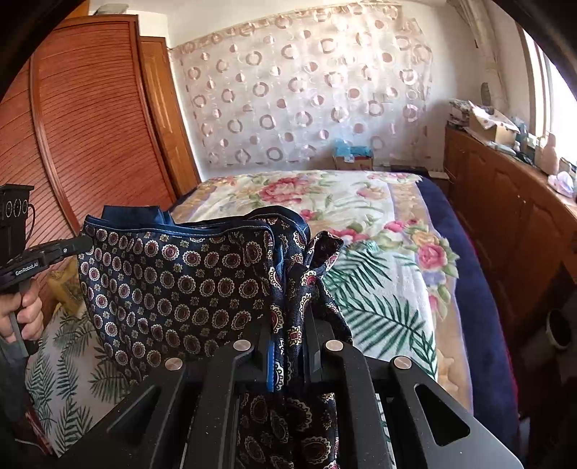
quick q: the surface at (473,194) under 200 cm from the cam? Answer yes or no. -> Yes
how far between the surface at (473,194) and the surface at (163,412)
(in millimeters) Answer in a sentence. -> Between the surface at (473,194) and the surface at (163,412), the distance is 1666 mm.
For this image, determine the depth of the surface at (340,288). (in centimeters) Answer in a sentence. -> The distance between the lens and the surface at (340,288) is 29.0 cm.
